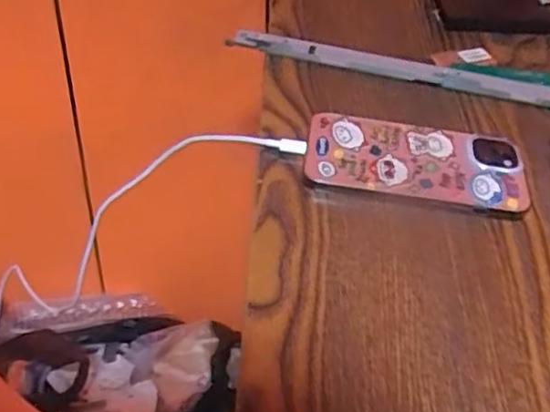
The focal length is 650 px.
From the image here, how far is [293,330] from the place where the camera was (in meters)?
0.344

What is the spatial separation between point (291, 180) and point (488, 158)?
0.435 feet

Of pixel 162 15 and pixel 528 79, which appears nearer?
pixel 528 79

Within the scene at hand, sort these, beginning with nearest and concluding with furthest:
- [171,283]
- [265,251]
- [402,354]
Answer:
[402,354], [265,251], [171,283]

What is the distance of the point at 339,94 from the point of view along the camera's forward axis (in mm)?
484

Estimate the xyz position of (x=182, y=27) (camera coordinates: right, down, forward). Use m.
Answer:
(-0.098, -0.190, 0.680)

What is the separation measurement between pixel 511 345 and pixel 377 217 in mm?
105

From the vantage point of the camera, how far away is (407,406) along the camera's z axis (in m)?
0.320

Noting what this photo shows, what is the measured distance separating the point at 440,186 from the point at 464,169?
0.025m

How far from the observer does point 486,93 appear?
0.487 m

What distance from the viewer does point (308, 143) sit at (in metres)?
0.428

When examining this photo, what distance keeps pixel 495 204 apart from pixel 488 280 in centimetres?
5.5

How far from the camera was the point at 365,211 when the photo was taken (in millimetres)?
403

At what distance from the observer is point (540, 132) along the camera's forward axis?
1.531ft

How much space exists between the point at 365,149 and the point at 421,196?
0.050 metres

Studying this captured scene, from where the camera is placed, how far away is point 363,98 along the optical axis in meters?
0.487

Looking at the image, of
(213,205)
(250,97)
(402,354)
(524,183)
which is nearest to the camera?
(402,354)

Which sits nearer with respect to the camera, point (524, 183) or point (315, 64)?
point (524, 183)

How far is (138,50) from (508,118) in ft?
1.423

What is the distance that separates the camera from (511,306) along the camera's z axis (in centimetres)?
36.4

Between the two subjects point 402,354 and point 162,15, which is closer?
point 402,354

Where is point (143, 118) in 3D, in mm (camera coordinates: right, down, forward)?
(-175, -117, 854)

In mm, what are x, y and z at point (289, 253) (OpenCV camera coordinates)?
(8, 28, 377)
